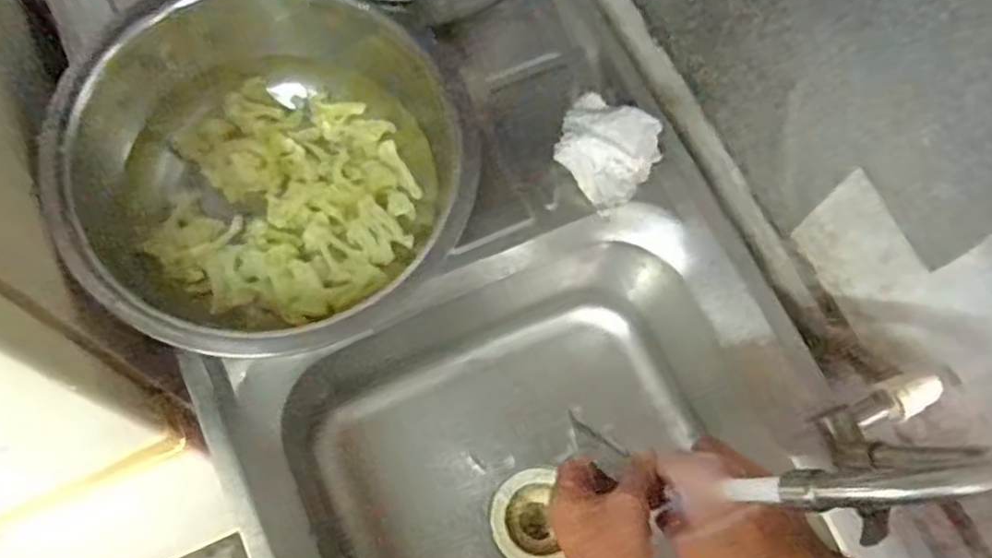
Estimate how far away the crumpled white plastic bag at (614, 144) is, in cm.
64.1
